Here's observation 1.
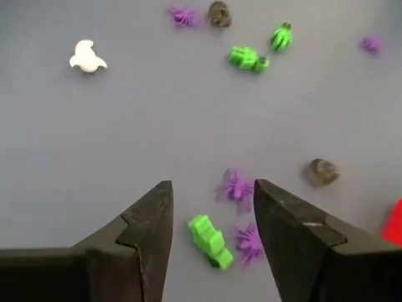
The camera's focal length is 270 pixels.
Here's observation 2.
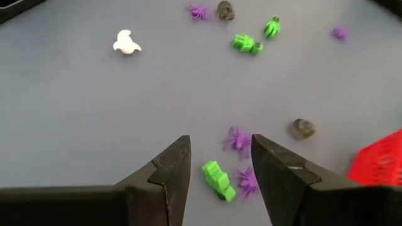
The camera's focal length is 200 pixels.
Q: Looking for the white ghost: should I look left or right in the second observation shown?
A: Left
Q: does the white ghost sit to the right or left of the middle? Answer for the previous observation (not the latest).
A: Left
